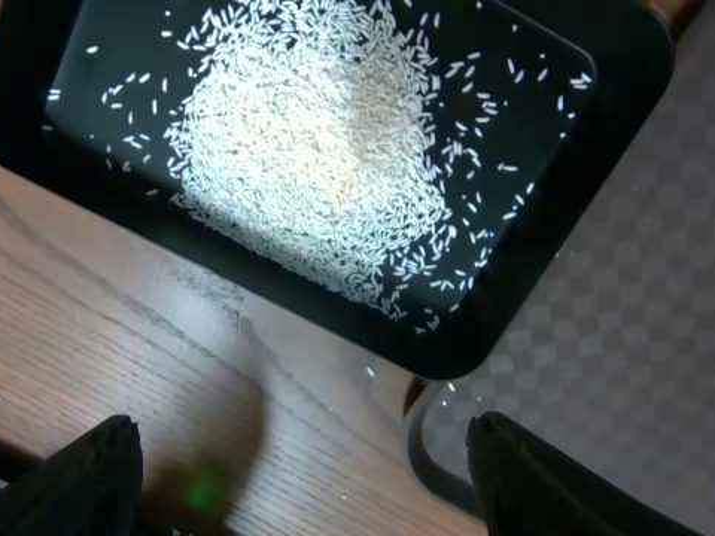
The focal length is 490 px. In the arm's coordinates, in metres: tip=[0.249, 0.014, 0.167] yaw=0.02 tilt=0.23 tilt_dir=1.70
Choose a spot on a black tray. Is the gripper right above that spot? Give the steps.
Black tray: pixel (602, 37)
Spot straight below the gripper: (306, 258)
Offset right in the image ≈ 0.135 m
Offset up in the image ≈ 0.110 m
Image right, in the arm's axes = (cos(yaw), sin(yaw)) = (cos(0.02), sin(0.02)) = (1.000, 0.020)
Image up, in the arm's axes = (-sin(yaw), cos(yaw)) = (-0.020, 1.000)
Move = offset right × image right + offset up × image up = 0.135 × (1.000, 0.020) + 0.110 × (-0.020, 1.000) = (0.133, 0.113) m
New position = tip + move = (0.249, 0.014) + (0.133, 0.113) = (0.382, 0.127) m
Length of the move = √(0.133² + 0.113²) = 0.175 m
Lined up (within 0.02 m)? 0.175 ≥ 0.02, so no
